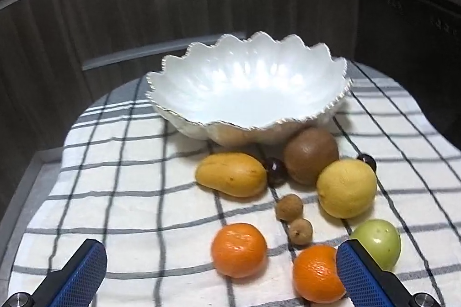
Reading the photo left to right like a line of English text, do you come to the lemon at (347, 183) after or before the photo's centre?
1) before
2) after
2
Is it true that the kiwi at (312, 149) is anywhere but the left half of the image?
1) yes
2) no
1
